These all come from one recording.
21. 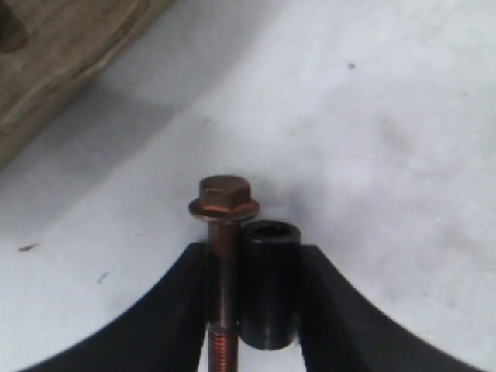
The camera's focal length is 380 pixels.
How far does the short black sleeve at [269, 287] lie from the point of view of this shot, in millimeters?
109 mm

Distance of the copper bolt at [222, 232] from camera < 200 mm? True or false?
true

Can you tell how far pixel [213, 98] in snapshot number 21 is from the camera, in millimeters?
116 mm

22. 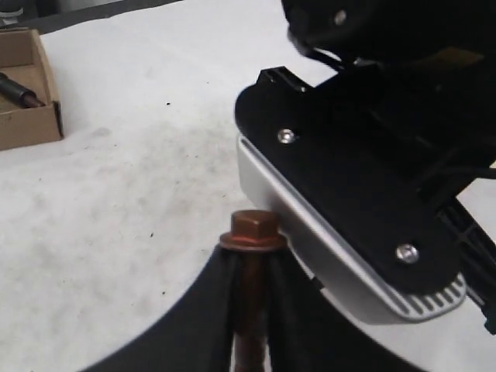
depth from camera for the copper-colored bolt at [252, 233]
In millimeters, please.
110 mm

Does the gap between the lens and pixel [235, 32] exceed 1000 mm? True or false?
false

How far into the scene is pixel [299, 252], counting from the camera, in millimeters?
113 mm

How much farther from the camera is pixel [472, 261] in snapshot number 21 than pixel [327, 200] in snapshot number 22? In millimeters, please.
38 mm

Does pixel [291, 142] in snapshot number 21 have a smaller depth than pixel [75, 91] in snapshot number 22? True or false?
true

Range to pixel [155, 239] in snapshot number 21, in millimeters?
122 mm

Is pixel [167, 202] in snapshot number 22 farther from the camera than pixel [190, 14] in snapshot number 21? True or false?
true

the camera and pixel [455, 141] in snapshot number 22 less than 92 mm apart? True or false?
false

